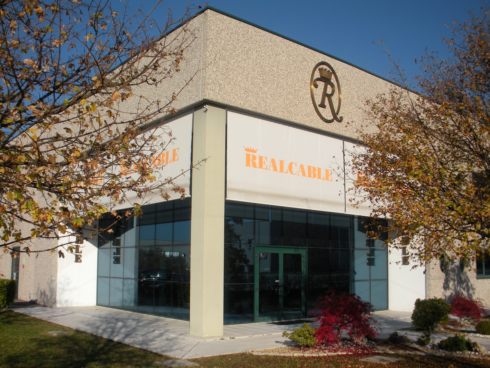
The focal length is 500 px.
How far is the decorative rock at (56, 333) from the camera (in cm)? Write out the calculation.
Edge pixels: (48, 333), (67, 333)
Physical span ≈ 46.7 cm
Span in the image = 67 − 48 = 19 px
Depth = focal length × physical span / span in the image = 500 × 46.7 / 19 = 1228.9 cm
